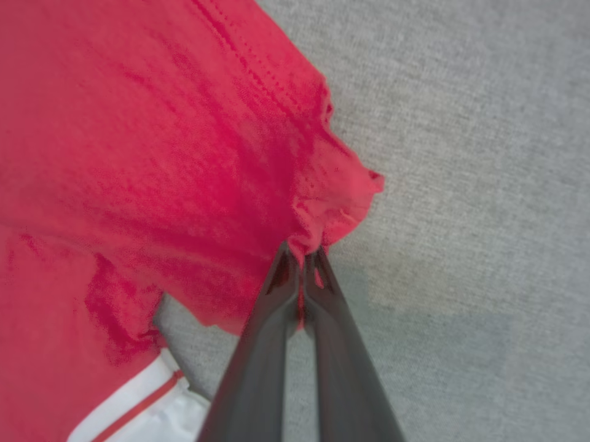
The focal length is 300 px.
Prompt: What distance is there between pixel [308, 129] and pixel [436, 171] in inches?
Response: 1.9in

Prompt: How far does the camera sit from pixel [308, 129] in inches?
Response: Estimated at 4.2in.

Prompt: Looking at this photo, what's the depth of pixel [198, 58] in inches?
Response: I'd estimate 4.1in.

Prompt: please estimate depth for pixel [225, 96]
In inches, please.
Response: Around 4.1in.

